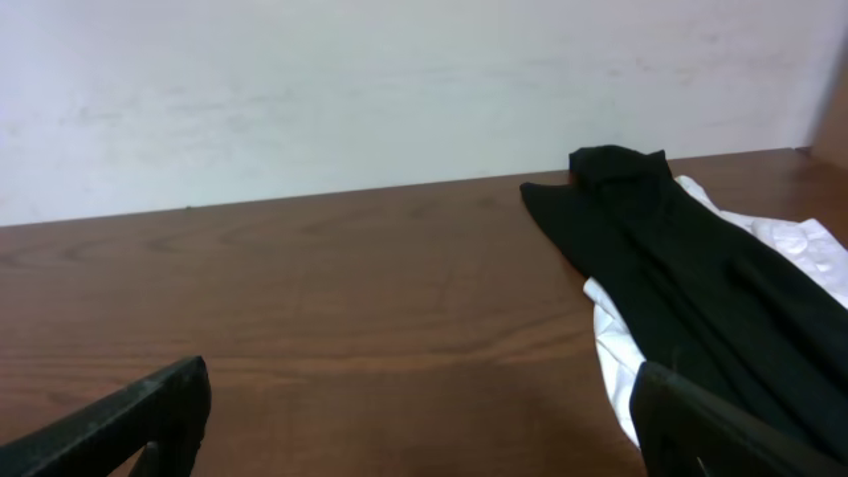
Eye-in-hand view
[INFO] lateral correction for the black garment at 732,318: right
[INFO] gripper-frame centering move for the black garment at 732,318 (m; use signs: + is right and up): 0.22, -0.10
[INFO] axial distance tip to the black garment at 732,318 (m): 0.18
